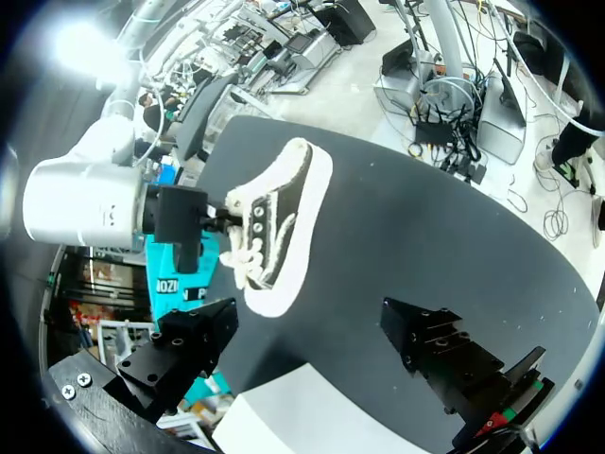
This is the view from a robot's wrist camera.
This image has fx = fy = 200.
| camera depth of point (x=246, y=130) | 553 millimeters |
| direct distance point (x=246, y=155)–point (x=246, y=130) | 122 millimeters |
| point (x=304, y=129) distance from viewpoint | 386 millimeters |
| point (x=446, y=241) depth | 203 millimeters |
| farther target (point (x=333, y=276), point (x=405, y=209)) | Point (x=333, y=276) |
| direct distance point (x=360, y=398)–point (x=405, y=209) | 289 millimeters |
| depth order point (x=360, y=398) vs point (x=246, y=155) - farther | Point (x=246, y=155) |
| direct distance point (x=333, y=276)–point (x=304, y=129) | 306 millimeters |
